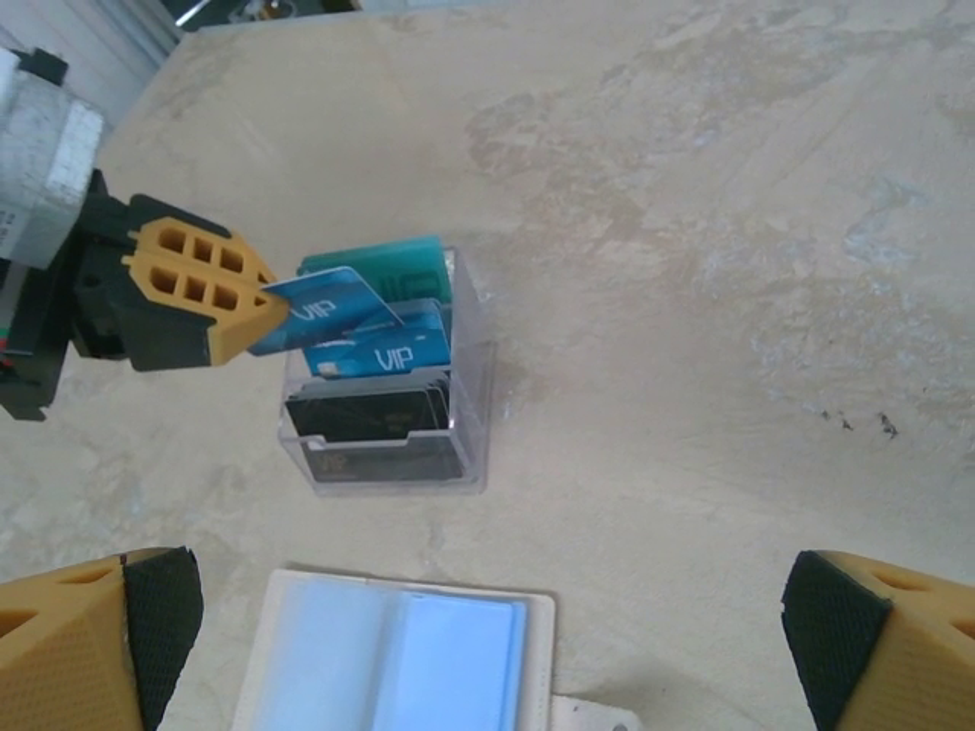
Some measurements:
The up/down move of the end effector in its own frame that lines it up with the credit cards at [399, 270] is 1.2 inches down.
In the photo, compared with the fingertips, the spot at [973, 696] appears lower.
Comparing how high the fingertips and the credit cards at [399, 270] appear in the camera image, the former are lower.
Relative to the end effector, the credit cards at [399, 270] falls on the left.
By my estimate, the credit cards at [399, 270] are 12.8 inches from the camera.
